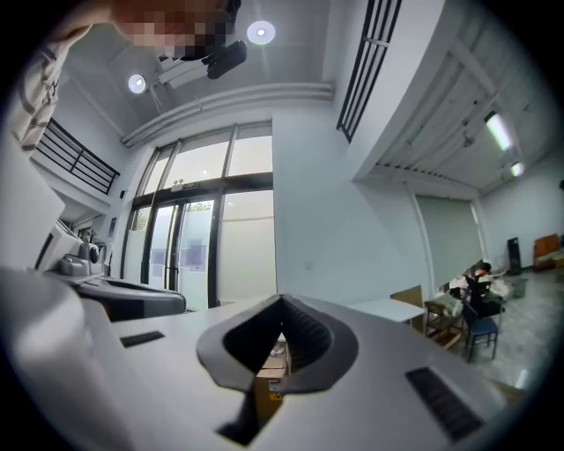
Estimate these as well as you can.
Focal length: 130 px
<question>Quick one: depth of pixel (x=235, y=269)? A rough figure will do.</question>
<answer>About 182 centimetres.</answer>
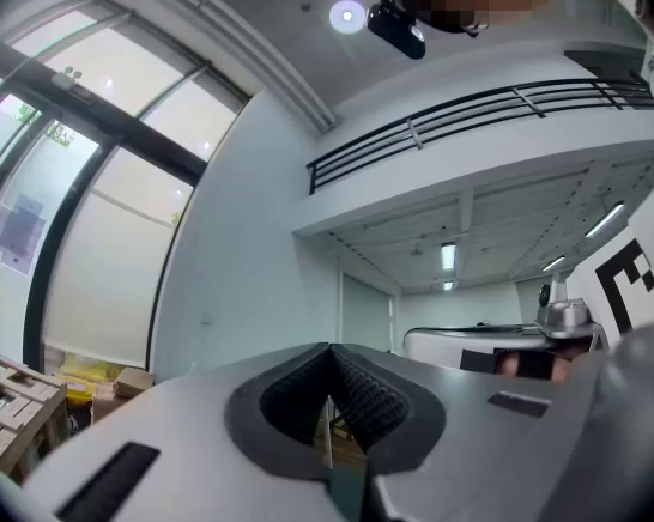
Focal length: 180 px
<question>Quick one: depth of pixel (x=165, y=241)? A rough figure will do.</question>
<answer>About 128 centimetres.</answer>
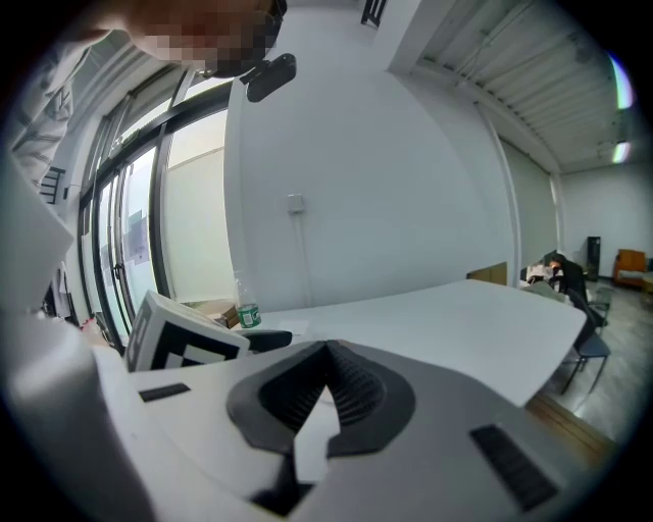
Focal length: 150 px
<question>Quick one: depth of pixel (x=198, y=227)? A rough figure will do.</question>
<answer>About 99 centimetres.</answer>
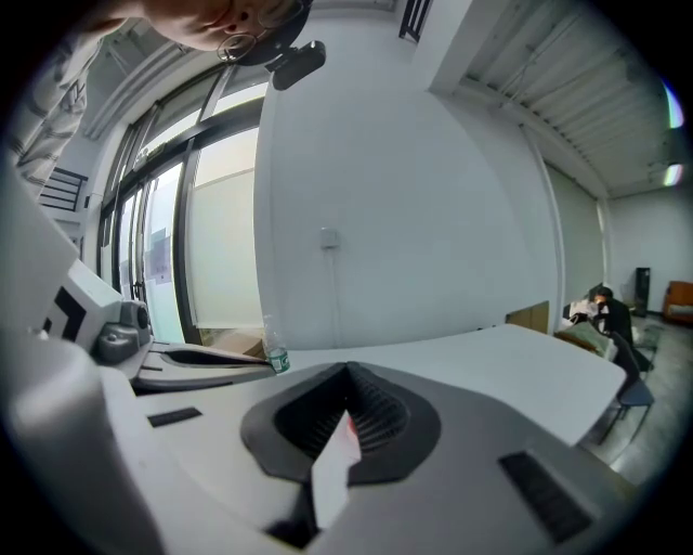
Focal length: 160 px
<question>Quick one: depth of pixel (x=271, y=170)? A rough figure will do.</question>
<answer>About 72 centimetres.</answer>
